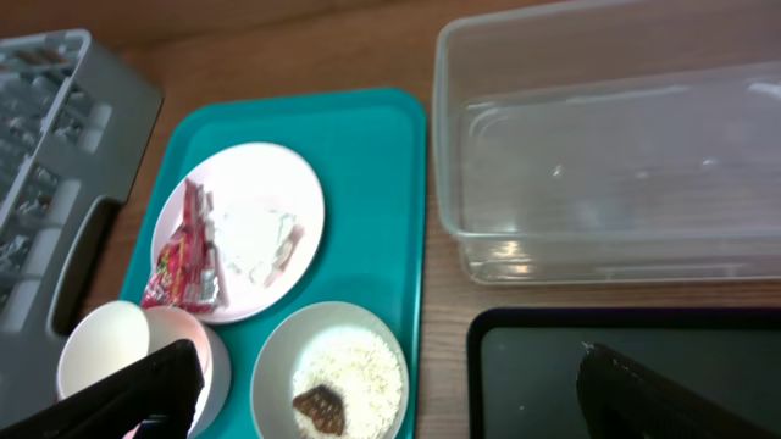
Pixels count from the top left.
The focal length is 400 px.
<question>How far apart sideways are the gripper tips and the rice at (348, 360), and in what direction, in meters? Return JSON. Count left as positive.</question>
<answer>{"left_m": 0.032}</answer>
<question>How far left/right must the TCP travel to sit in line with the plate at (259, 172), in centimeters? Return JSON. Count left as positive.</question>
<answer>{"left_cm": 13.7}</answer>
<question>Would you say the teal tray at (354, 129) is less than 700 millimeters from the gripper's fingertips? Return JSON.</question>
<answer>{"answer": true}</answer>
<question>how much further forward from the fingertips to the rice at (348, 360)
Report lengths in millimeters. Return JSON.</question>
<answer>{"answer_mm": 170}</answer>
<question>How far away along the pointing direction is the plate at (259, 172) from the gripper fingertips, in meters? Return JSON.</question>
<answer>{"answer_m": 0.328}</answer>
